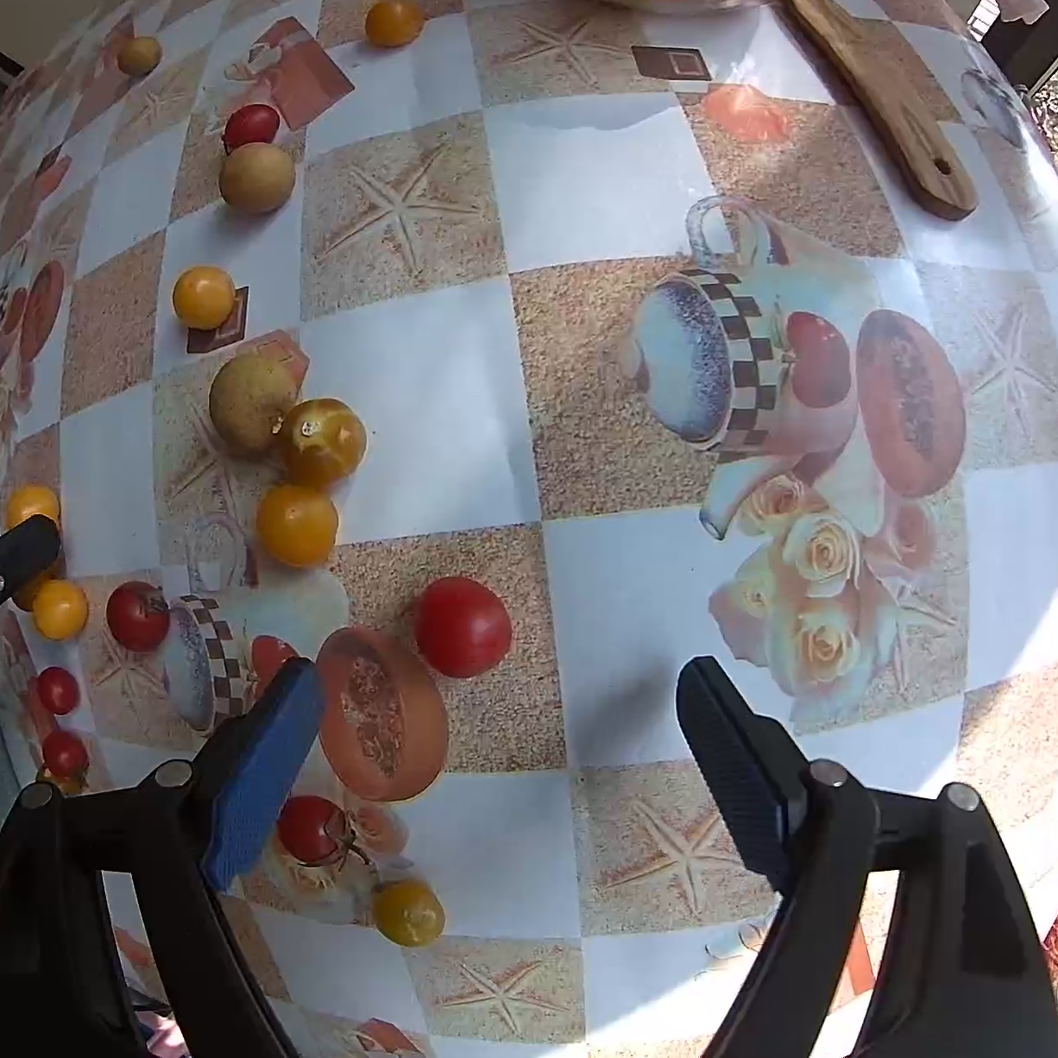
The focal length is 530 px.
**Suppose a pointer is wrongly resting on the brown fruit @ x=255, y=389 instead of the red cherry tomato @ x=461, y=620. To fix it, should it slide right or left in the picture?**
right

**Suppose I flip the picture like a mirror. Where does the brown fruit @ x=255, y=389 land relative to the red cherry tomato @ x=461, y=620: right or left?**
right

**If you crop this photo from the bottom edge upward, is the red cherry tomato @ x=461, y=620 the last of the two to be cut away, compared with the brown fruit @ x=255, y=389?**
no

